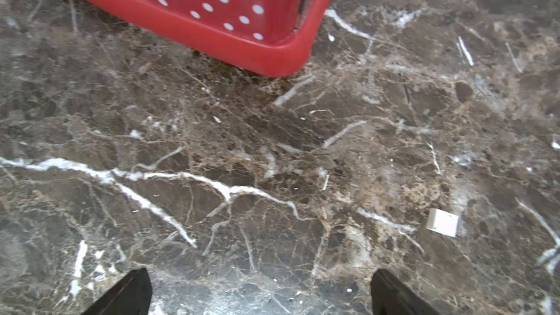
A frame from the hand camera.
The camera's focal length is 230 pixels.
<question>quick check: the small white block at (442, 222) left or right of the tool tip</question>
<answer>Right, no doubt.</answer>
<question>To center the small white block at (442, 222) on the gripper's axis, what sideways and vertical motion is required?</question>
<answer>Move 0.144 m to the right and 0.035 m down.</answer>
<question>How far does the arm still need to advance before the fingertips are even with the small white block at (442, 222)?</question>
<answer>About 0.072 m along the axis.</answer>
